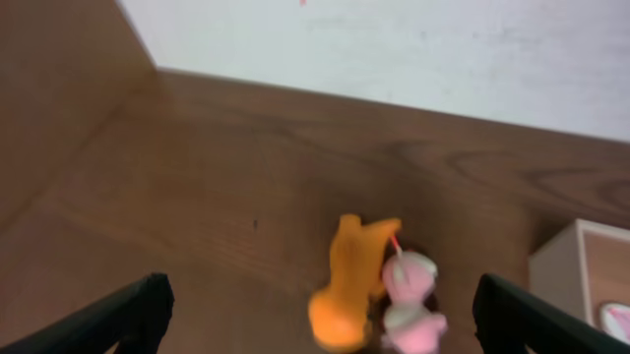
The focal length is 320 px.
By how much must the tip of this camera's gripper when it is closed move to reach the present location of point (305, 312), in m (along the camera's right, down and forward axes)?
(-0.014, 0.125, 0.281)

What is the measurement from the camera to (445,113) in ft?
1.76

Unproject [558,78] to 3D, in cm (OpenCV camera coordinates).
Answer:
(32.9, -13.7, 43.3)

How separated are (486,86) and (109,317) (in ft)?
1.74

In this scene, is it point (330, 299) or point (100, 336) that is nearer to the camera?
point (100, 336)

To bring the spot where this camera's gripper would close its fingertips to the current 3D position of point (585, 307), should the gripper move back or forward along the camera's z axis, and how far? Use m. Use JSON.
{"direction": "forward", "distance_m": 0.168}

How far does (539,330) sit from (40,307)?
53.9cm

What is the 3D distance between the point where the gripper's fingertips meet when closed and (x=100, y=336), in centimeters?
5.3

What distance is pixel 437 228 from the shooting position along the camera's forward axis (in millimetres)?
422

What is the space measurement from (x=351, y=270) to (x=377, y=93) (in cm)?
33.3

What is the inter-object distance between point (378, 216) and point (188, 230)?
0.27m

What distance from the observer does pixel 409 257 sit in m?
0.35

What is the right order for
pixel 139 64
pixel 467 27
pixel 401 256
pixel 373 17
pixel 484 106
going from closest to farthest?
pixel 401 256
pixel 467 27
pixel 373 17
pixel 484 106
pixel 139 64

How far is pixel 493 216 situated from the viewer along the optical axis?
1.395ft

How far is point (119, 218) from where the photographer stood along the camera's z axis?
469 millimetres

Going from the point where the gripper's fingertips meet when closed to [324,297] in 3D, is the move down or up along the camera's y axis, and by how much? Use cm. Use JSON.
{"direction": "down", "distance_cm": 9.0}

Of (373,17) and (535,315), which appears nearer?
(535,315)

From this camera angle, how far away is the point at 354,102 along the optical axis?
56.8cm

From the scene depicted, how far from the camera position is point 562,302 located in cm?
29.7

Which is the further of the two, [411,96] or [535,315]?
[411,96]

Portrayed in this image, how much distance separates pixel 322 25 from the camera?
0.48 meters

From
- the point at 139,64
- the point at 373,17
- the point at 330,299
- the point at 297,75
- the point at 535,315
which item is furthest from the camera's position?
the point at 139,64

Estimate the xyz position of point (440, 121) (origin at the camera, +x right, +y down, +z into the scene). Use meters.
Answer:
(0.202, -0.094, 0.527)

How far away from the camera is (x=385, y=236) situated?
1.186ft

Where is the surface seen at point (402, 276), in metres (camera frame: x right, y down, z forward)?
(0.088, 0.104, 0.335)

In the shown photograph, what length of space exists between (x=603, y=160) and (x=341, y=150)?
384mm

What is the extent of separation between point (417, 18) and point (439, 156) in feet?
0.65
